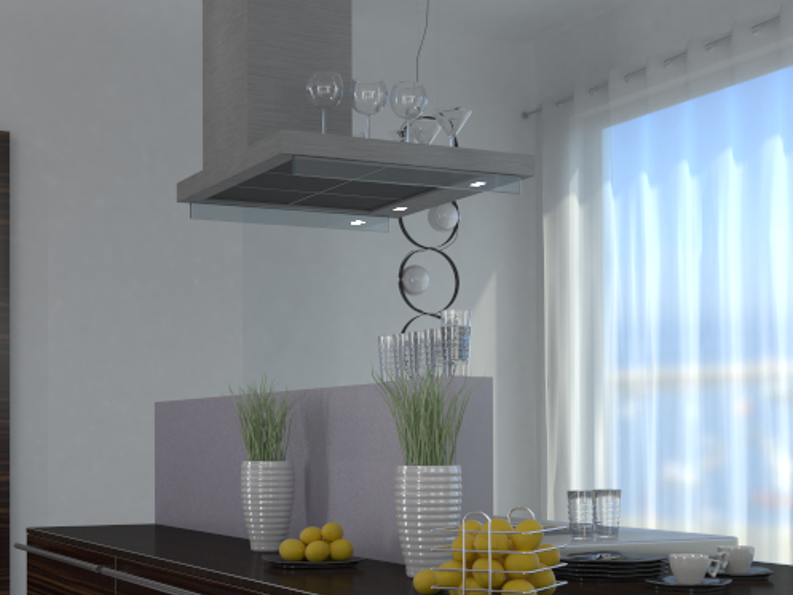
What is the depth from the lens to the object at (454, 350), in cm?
331.6
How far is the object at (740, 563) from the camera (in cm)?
308.0
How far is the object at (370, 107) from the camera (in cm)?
457.1
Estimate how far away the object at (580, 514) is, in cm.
349.3
